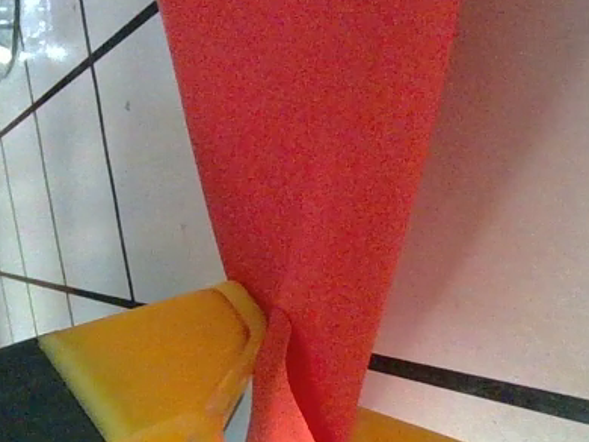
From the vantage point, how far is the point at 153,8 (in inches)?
7.17

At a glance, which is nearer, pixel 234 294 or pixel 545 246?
pixel 545 246

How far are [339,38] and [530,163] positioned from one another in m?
0.039

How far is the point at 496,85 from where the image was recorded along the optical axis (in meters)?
0.095

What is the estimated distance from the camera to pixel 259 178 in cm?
13.0

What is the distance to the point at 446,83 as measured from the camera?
0.102 meters

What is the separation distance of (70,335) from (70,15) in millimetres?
176

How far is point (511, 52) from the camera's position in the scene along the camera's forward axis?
9.2 centimetres

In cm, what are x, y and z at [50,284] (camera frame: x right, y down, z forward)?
(-14.5, 3.8, 34.7)

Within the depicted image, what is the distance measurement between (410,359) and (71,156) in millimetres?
206

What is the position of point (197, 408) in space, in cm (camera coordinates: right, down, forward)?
(-1.9, 3.6, 11.4)

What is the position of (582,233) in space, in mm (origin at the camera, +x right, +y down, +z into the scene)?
(41, 2, 88)

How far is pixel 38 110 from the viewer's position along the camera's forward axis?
0.305 metres

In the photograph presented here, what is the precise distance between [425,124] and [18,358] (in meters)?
0.086

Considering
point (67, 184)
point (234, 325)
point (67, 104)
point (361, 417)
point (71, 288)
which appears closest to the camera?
point (361, 417)

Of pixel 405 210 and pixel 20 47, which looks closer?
pixel 405 210

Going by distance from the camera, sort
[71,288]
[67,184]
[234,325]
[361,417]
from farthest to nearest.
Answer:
[71,288] → [67,184] → [234,325] → [361,417]

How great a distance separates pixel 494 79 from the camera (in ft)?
0.312

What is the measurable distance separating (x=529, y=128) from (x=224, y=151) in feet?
0.225

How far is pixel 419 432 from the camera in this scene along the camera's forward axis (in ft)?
0.262

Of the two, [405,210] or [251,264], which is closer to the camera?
[405,210]

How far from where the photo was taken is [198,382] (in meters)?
0.118

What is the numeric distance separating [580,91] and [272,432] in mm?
85
